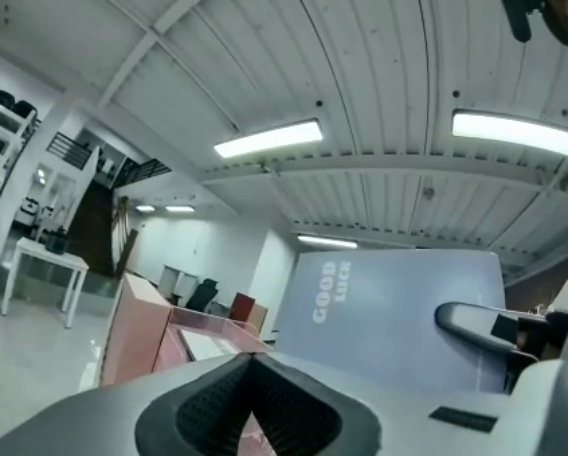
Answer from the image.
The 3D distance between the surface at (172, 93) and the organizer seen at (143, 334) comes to 2.6 m.
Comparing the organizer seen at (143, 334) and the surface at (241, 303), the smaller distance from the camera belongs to the organizer seen at (143, 334).
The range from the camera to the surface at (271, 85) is 1.7 m.
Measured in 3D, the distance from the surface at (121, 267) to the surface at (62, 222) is 1.7 m.
